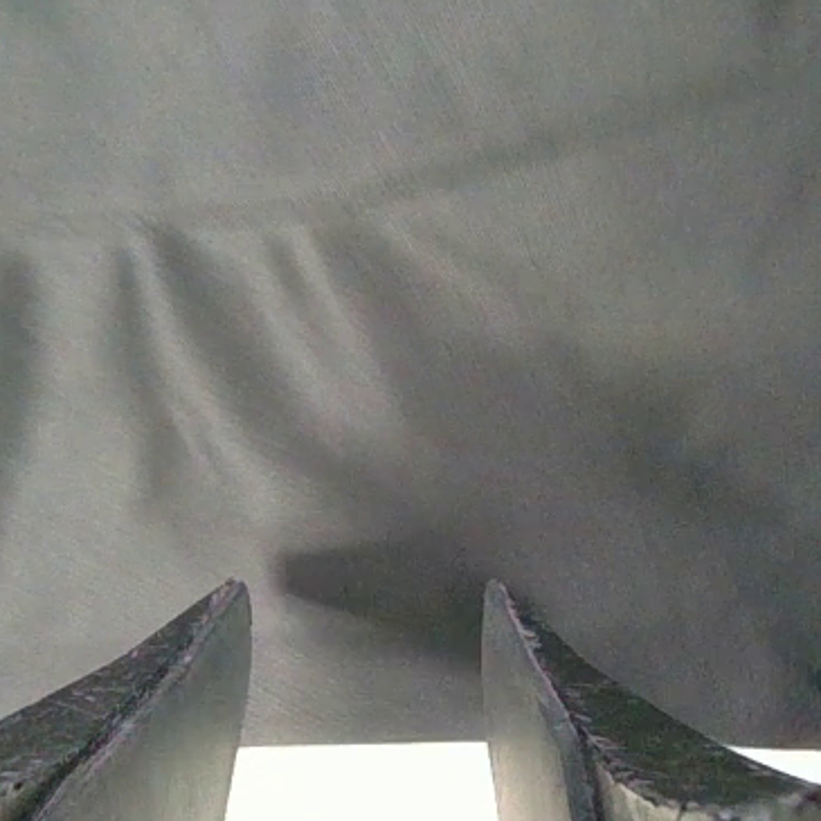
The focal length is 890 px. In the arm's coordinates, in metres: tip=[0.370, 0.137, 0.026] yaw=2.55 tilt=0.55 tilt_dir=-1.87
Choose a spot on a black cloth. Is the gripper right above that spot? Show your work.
Black cloth: at (93, 291)
Where the gripper would land: (377, 576)
Error right in the picture ~ -0.049 m
Error up in the picture ~ 0.050 m
Picture right, in the arm's axes = (cos(yaw), sin(yaw)) = (cos(2.55), sin(2.55)) = (-0.830, 0.558)
Picture up, in the arm's axes = (-sin(yaw), cos(yaw)) = (-0.558, -0.830)
Move = error right * picture right + error up * picture up = -0.049 * (-0.830, 0.558) + 0.050 * (-0.558, -0.830) = (0.013, -0.069) m
New position = tip + move = (0.370, 0.137) + (0.013, -0.069) = (0.383, 0.068) m
Length of the move = sqrt(0.013**2 + (-0.069)**2) = 0.070 m
Lined up (within 0.02 m)? 0.070 >= 0.02, so no
